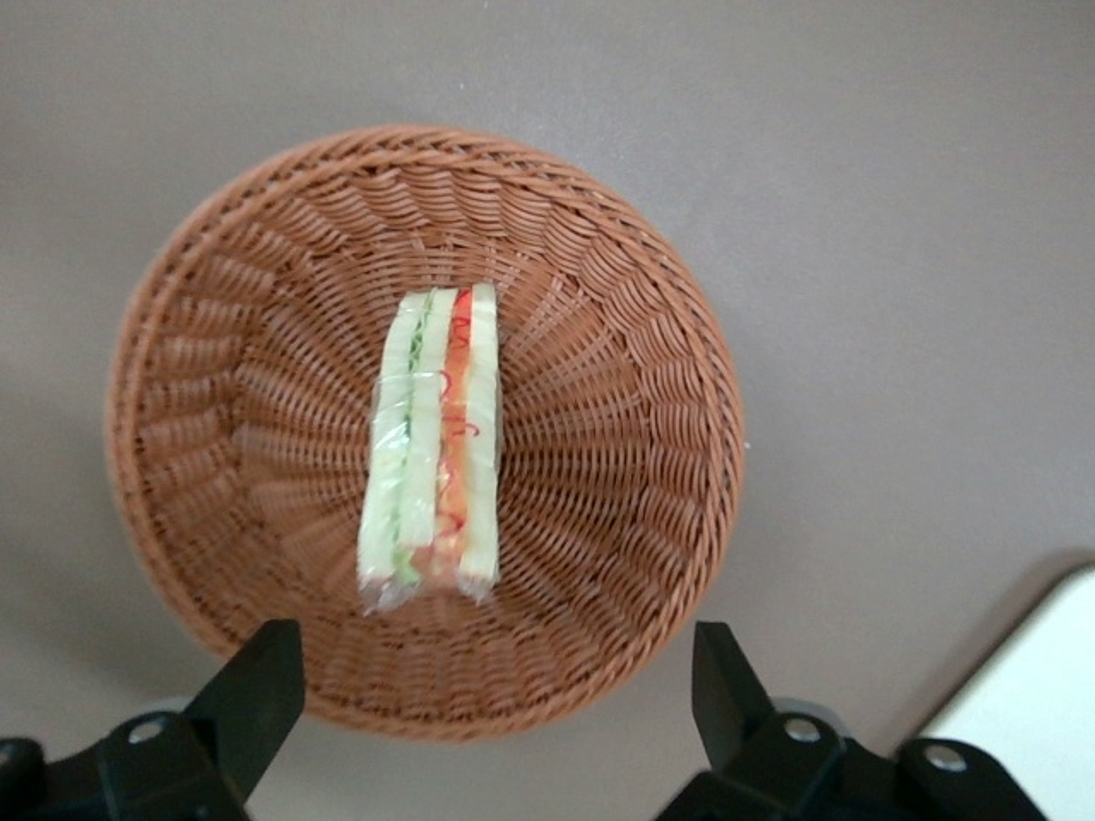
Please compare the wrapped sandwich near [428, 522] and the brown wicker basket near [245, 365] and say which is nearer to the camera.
the wrapped sandwich

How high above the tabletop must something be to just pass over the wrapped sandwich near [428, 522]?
roughly 134 millimeters

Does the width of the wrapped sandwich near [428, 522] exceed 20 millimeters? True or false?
true

